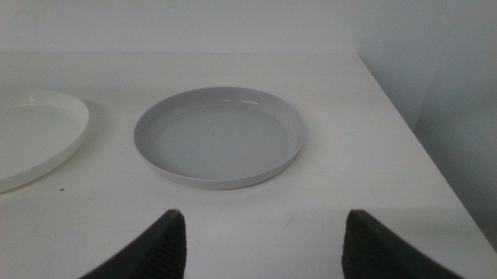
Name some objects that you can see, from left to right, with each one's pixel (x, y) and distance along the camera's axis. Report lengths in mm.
1. white round tray: [39, 130], 417 mm
2. white round tray: [223, 138], 405 mm

